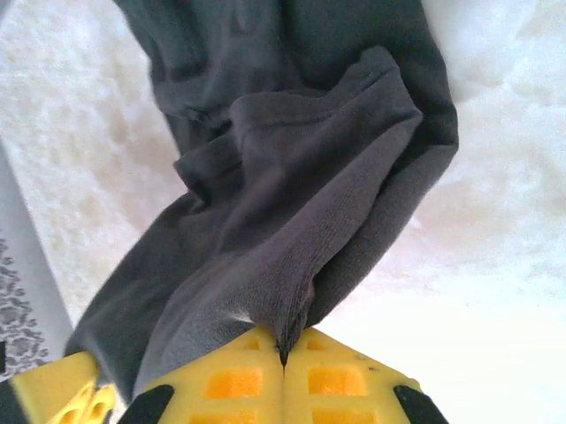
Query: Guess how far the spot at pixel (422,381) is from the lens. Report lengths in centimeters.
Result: 24.1cm
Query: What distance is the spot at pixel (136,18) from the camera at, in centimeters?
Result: 28.4cm
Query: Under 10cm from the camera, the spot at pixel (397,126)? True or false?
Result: False
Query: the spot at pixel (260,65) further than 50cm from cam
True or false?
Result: False
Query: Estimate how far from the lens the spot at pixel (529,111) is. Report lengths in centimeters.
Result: 16.8cm
